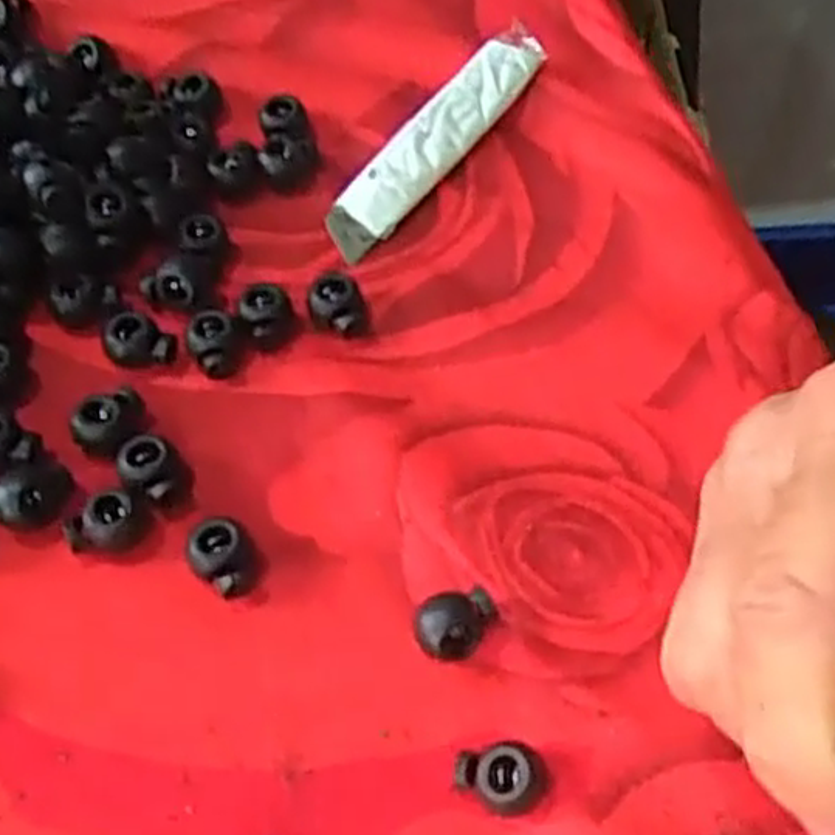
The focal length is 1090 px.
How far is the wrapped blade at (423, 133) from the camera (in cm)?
34.6
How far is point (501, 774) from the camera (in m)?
0.231
